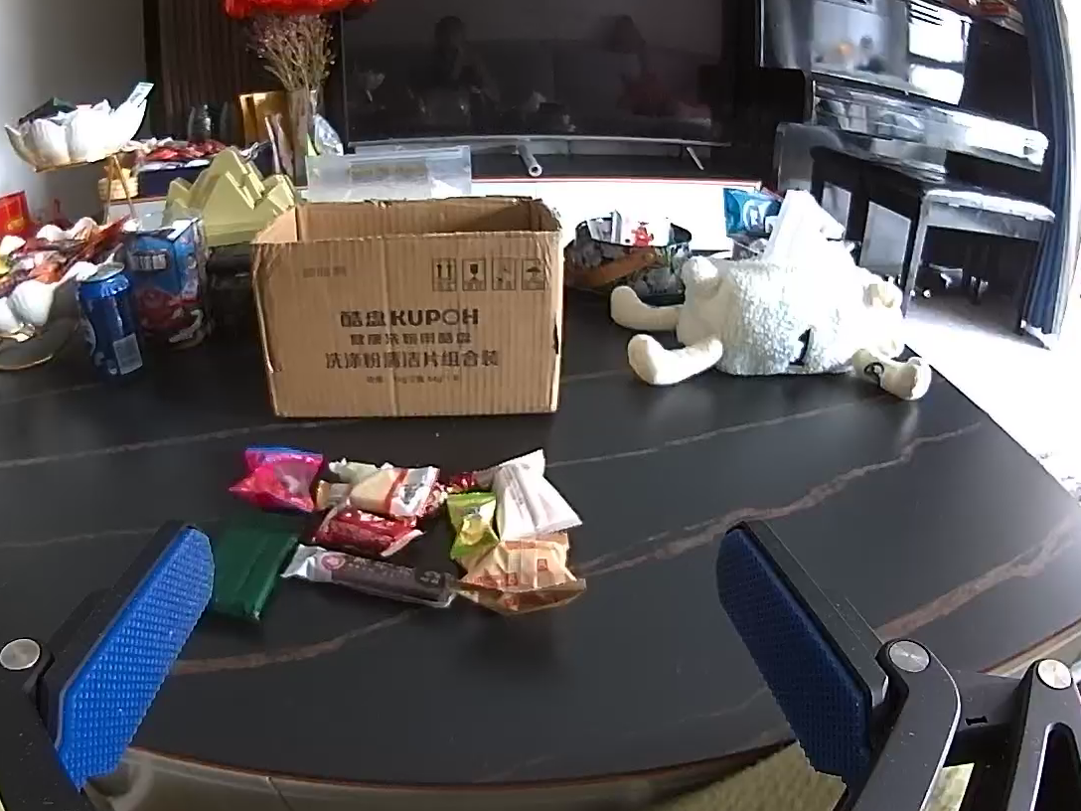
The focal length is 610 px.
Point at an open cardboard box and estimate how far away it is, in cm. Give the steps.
Location: (412, 313)
Endpoints: (257, 311), (564, 305)
Size in the image = √((564 − 257)² + (311 − 305)²) = 307 px
Actual size ≈ 23.5 cm
Distance = focal length × actual size / size in the image = 610 × 23.5 / 307 = 46.7 cm
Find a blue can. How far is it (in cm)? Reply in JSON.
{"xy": [111, 320], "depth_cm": 53.9}
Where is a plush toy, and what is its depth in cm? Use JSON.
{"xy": [775, 323], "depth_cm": 52.2}
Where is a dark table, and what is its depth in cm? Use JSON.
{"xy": [805, 452], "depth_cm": 43.8}
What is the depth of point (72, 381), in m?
0.568
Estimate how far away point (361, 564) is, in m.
0.334
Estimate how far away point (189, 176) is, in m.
1.617
